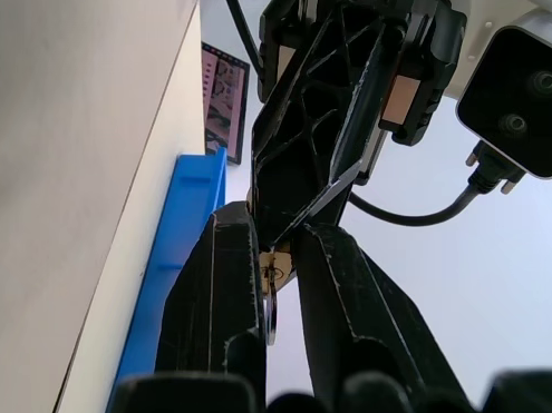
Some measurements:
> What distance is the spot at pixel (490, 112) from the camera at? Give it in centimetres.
16cm
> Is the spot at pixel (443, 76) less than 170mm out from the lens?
yep
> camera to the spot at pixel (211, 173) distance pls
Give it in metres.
0.58m
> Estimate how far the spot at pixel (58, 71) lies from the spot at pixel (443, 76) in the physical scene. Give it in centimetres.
20cm
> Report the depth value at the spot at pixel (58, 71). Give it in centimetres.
24cm
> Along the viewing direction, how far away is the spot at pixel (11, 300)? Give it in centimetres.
21cm
